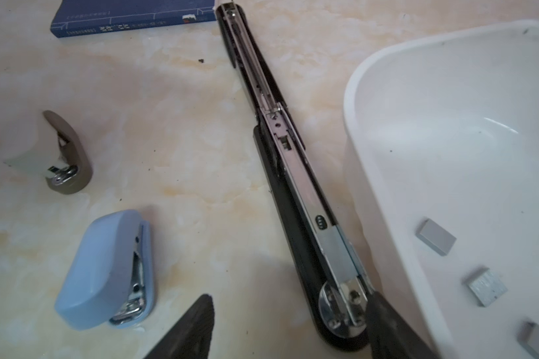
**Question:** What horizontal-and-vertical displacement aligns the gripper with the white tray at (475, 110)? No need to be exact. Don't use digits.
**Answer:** Right: fourteen centimetres / up: six centimetres.

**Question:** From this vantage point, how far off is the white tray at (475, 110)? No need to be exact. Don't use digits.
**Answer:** Sixteen centimetres.

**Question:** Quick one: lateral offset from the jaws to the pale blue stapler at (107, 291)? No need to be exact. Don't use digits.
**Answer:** Left: nine centimetres.

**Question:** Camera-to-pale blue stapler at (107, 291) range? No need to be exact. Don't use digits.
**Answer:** Eleven centimetres.

